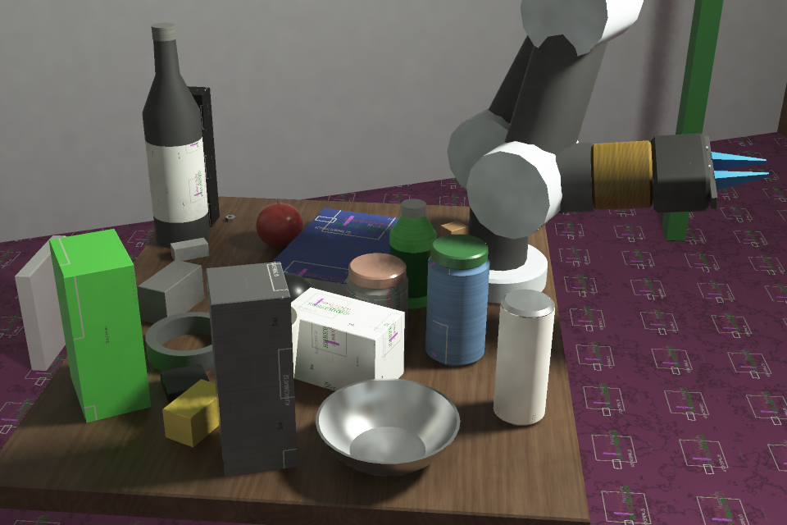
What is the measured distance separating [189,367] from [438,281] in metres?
0.29

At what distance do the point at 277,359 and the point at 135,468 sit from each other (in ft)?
0.61

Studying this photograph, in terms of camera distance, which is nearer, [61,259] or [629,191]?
[61,259]

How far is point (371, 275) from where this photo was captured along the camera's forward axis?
1071 mm

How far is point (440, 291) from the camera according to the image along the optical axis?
3.426 feet

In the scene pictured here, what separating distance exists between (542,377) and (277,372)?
26.8cm

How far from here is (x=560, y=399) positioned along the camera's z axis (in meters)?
1.03

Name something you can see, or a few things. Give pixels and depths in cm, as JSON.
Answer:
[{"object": "block", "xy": [189, 249], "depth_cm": 131.2}]

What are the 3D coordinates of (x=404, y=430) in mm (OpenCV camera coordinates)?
(11, 168, 971)

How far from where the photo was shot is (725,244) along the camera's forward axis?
11.583 feet

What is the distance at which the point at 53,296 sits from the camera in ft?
9.02

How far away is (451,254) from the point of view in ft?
3.37

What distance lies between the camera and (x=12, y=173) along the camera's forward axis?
3389mm

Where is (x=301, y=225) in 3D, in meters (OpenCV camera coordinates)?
(-0.128, -0.052, 1.341)

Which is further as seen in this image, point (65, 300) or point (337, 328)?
point (337, 328)

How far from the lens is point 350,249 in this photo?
1.29 m

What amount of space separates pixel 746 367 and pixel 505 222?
1978mm

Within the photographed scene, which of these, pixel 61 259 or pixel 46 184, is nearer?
pixel 61 259
